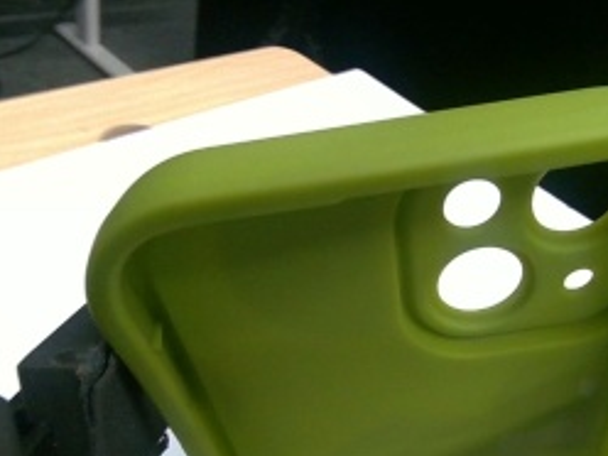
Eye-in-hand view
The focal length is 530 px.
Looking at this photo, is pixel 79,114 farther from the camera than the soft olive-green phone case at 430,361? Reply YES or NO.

YES

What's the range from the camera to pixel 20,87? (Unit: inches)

Approx. 60.6 in

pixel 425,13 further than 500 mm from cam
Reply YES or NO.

YES

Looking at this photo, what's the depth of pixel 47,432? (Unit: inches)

Approx. 2.7 in

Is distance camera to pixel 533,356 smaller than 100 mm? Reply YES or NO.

YES

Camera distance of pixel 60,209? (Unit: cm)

Approx. 31.1 cm

